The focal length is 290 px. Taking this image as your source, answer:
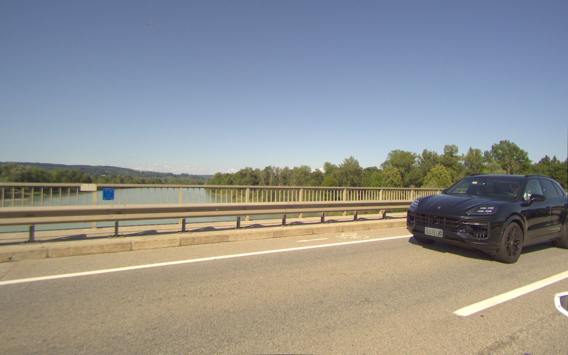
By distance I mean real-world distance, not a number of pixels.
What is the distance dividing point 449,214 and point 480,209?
55cm

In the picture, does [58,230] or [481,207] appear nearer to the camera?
[481,207]

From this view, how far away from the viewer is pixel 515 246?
18.8ft

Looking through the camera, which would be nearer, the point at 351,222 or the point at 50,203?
the point at 50,203

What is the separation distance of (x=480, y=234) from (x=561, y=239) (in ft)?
10.8

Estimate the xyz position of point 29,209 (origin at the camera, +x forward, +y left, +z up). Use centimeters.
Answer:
(501, 441, -50)

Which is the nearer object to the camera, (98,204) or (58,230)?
(98,204)

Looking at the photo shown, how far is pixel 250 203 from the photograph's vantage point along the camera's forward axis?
7.05 metres

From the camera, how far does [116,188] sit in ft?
22.7

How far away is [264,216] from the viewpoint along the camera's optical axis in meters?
8.98

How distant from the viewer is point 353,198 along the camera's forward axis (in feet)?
35.3

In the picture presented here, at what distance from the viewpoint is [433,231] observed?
615 cm

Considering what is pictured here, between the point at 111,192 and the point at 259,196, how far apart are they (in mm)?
3845

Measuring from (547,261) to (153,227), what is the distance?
8234 millimetres

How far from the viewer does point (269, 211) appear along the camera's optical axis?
7.39 meters

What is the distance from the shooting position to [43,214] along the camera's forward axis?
5.17m

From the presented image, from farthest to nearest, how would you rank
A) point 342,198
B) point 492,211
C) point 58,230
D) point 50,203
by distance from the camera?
1. point 342,198
2. point 58,230
3. point 492,211
4. point 50,203

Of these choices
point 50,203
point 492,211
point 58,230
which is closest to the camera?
point 50,203

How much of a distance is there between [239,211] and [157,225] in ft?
6.82

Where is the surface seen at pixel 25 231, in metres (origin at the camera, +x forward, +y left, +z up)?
(5.24, 4.70, -0.90)

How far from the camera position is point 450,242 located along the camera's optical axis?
704cm

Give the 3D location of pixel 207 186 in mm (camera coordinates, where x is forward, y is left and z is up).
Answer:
(8015, 2166, -191)

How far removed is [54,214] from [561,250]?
34.6ft
